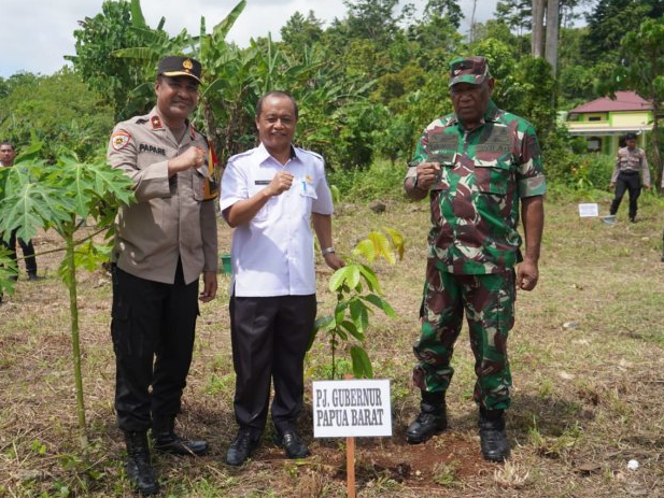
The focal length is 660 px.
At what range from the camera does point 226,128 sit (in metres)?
12.6

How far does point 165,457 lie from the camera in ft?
10.5

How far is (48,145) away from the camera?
561 inches

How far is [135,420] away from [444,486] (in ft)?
4.69

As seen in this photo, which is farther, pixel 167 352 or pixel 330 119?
pixel 330 119

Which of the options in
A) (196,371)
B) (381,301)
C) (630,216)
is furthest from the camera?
(630,216)

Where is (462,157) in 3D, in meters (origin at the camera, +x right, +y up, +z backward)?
(0.62, 0.44, -3.22)

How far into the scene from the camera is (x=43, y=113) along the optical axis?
32.1 metres

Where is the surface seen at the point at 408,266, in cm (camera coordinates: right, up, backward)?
(98, -22, -861)

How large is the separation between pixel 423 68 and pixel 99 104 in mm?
27460

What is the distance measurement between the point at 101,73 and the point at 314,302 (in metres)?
12.0

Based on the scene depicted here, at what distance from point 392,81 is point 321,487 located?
115ft

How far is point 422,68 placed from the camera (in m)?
39.2

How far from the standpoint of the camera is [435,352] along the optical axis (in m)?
3.42

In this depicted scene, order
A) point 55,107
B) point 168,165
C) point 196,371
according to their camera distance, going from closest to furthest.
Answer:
point 168,165 → point 196,371 → point 55,107

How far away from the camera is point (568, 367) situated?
15.2ft

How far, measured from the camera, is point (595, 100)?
4384 cm

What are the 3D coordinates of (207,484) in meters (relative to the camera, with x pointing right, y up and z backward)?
(-0.57, -1.07, -2.95)

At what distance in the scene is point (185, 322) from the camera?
3.02 m

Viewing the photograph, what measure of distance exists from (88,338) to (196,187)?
2685mm

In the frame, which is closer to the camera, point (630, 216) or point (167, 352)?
point (167, 352)

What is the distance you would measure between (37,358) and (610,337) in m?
4.39

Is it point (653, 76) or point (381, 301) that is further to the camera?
point (653, 76)
